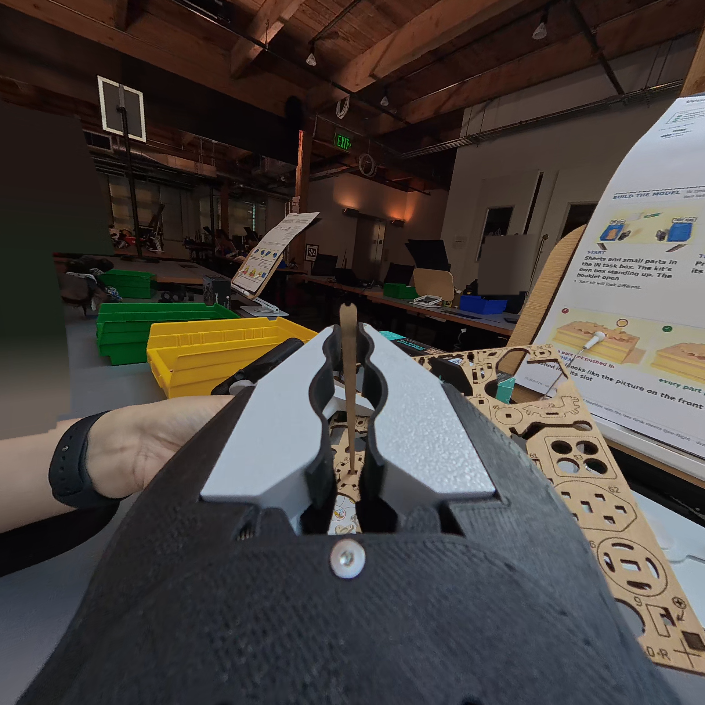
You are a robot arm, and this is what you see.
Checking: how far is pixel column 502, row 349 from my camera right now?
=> 0.227 metres.
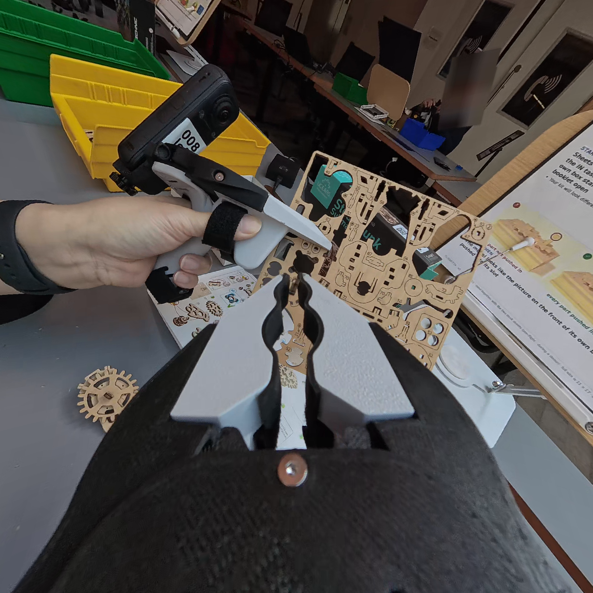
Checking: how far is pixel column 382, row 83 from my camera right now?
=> 1.718 metres.
